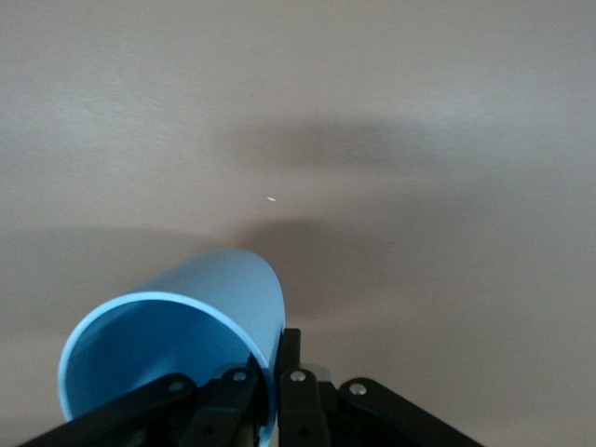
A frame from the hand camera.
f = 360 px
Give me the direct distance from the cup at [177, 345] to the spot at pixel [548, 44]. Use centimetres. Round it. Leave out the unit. 32
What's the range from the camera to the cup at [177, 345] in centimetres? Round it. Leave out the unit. 19
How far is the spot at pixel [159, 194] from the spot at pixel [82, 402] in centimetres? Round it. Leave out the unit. 14
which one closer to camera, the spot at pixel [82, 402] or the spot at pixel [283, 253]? spot at pixel [82, 402]
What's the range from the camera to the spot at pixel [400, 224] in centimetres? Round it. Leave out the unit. 27
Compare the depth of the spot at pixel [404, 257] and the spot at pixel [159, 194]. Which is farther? spot at pixel [404, 257]
